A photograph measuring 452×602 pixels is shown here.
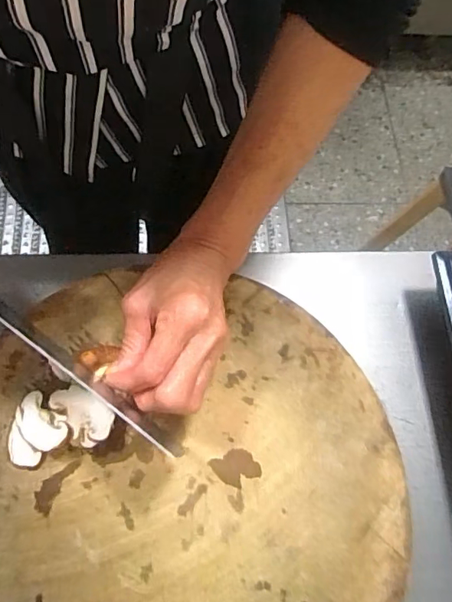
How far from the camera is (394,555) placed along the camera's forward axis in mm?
378

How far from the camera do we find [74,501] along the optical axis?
357 millimetres

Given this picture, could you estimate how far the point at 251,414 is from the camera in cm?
39.3

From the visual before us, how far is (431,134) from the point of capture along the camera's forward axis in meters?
1.517

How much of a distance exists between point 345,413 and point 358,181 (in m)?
1.160

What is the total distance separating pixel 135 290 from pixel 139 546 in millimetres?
178

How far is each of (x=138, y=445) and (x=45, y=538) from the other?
86mm

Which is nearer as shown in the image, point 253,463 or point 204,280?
point 204,280

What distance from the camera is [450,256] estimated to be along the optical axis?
0.437 m

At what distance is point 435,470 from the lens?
44.1 cm

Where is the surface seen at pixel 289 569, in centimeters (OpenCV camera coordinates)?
(4.3, 18.6, 36.6)

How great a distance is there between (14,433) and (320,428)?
0.754ft

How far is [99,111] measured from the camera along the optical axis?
38.3cm

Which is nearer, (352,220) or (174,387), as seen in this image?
(174,387)

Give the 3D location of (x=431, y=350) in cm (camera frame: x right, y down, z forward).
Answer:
(18.4, 4.3, 46.6)

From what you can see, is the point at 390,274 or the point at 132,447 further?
the point at 390,274

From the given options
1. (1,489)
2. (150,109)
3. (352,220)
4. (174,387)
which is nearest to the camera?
(174,387)

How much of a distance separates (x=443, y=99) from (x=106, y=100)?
1.490 m

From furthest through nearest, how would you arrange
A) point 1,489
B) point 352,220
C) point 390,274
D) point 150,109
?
point 352,220 → point 390,274 → point 150,109 → point 1,489

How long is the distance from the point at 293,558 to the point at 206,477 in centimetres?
8.1

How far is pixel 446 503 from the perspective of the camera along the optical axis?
0.433 meters

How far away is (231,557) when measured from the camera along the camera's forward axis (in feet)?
1.186

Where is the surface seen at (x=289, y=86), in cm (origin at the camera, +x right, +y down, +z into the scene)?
(4.3, -14.8, 33.6)
